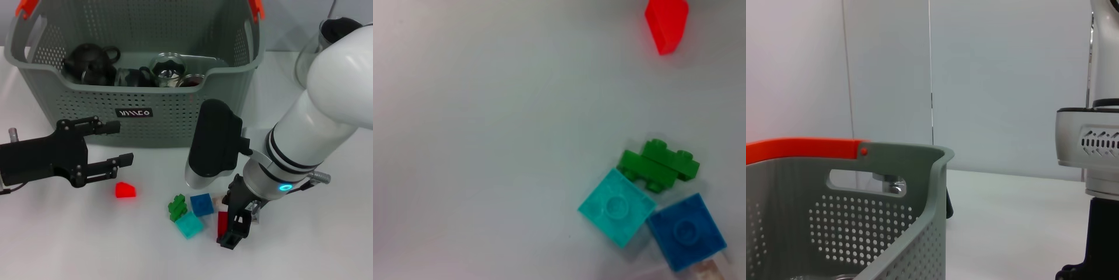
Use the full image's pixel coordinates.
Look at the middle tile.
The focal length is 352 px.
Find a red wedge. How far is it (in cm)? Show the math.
Location: (666, 23)
Edges: (649, 27), (685, 27)
Span in pixels = 685 - 649 = 36 px
Real span ≈ 2.2 cm
Depth = focal length × real span / span in pixels = 352 × 2.2 / 36 = 21.5 cm
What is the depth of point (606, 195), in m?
0.195
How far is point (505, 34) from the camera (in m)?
0.229
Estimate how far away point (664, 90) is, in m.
0.219
